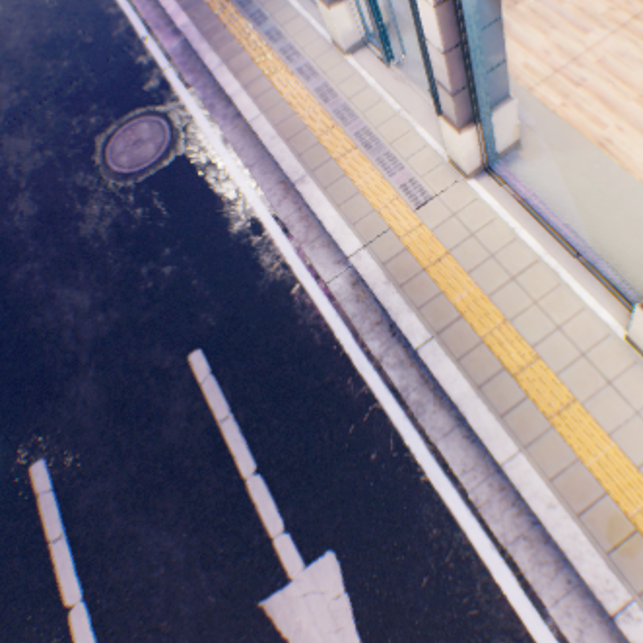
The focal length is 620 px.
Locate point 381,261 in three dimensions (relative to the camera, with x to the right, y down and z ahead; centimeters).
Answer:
(71, -72, 703)

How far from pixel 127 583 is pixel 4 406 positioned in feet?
9.22

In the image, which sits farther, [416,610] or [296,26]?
[296,26]

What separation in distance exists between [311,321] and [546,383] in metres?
2.68

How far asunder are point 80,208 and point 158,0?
432cm

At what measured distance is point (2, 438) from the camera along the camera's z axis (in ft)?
26.4

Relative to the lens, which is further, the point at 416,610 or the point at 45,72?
the point at 45,72

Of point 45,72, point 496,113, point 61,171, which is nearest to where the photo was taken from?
point 496,113

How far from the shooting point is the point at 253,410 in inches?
280

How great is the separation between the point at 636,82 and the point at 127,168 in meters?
7.06

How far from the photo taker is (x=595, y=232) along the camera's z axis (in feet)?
20.8

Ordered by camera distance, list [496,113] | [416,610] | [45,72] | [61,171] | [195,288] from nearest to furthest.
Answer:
[416,610], [496,113], [195,288], [61,171], [45,72]

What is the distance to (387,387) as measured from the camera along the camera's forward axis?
6.71 m

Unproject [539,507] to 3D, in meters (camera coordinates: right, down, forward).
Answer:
(1.93, 1.58, 5.65)

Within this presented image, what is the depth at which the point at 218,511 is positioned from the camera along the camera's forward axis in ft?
22.4

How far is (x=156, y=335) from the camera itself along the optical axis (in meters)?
7.89

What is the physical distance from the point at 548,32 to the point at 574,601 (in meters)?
6.46

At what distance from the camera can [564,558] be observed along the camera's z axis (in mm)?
5633

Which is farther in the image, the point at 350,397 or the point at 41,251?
the point at 41,251

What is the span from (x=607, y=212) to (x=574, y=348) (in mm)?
1586

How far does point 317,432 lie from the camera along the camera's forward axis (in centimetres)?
679

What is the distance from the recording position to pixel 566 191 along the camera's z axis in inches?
260

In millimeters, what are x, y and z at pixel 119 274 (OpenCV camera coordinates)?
(-2616, -686, 8437)
